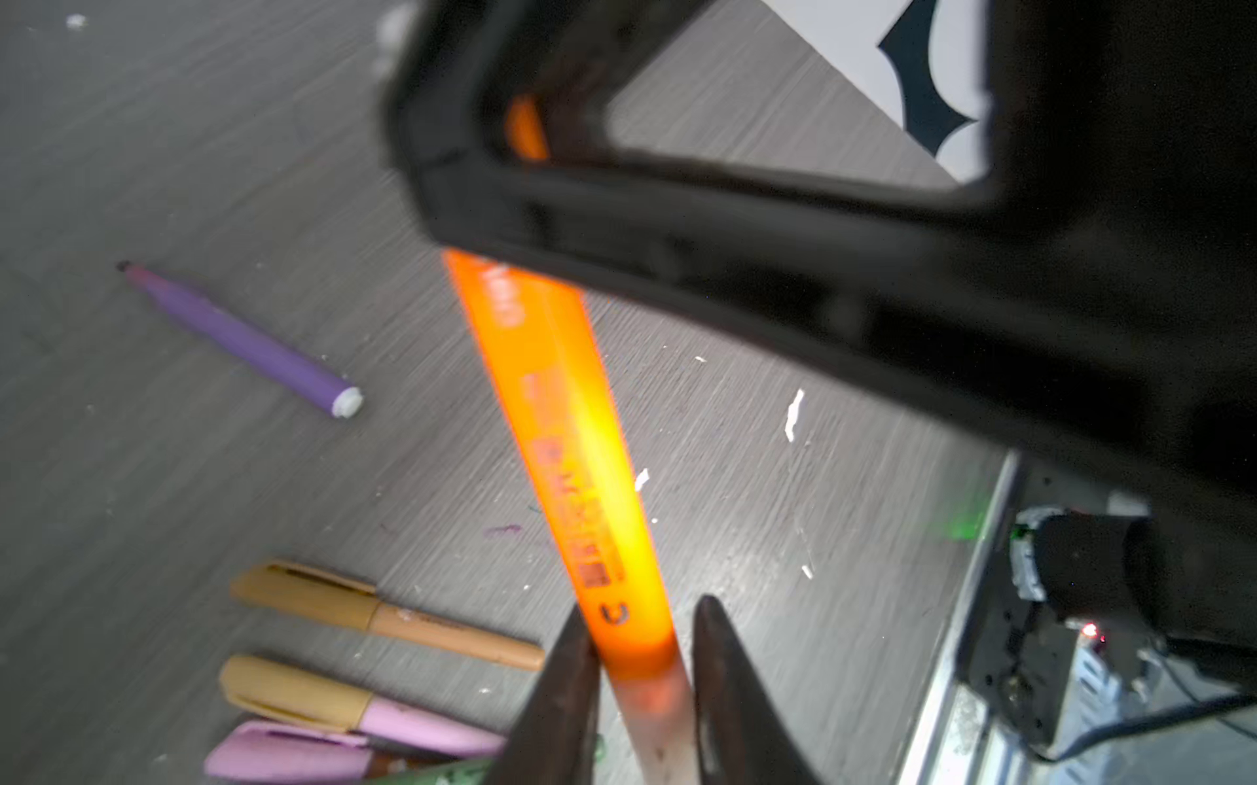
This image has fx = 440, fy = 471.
1. Is the tan pen cap at (268, 688) farther from the camera than the orange pen at (526, 312), or is it the other way around?
My answer is the tan pen cap.
2. Is the pale pinkish pen cap at (268, 750) farther from the camera than the purple pen at (181, 301), or is it the other way around?
My answer is the purple pen.
3. Whats the length of the tan pen cap at (268, 688)
Use mm.
My estimate is 58 millimetres.
4. Q: distance between the purple pen at (181, 301) and the orange pen at (526, 312)? Use mm.
It's about 250 millimetres.
